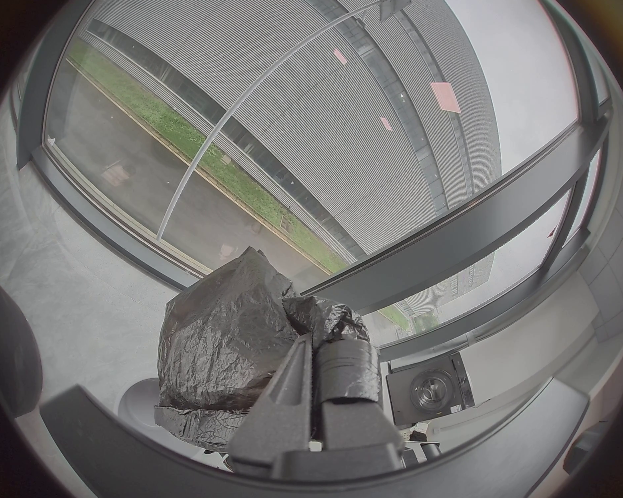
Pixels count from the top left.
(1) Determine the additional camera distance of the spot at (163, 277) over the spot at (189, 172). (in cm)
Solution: 15.7 centimeters
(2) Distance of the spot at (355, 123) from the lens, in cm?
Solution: 31.3 centimeters
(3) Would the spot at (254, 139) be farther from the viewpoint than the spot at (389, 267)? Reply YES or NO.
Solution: NO
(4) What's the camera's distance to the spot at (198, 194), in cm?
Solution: 41.1 centimeters
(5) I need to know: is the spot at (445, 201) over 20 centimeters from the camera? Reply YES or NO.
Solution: YES
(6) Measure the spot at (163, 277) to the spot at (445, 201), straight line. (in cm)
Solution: 104.5 centimeters
